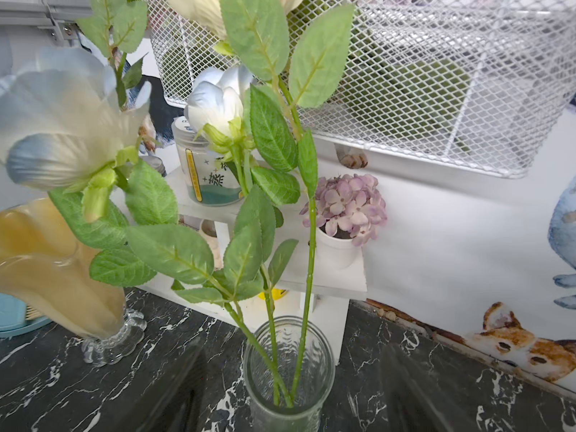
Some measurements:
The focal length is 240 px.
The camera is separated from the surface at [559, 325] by 0.348 metres.
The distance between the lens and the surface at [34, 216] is 0.323 metres.
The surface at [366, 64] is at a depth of 0.196 metres.
